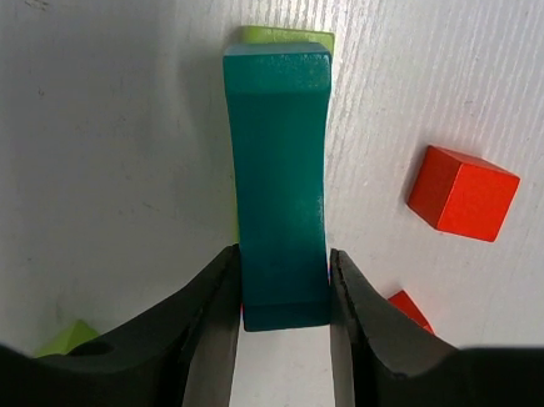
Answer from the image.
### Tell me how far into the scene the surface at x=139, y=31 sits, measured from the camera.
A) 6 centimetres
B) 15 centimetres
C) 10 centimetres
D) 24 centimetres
B

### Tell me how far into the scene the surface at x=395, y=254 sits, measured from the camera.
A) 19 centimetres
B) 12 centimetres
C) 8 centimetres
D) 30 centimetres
A

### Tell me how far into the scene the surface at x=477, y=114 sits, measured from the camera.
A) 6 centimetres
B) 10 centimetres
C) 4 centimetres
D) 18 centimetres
D

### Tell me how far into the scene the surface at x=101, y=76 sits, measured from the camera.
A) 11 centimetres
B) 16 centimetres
B

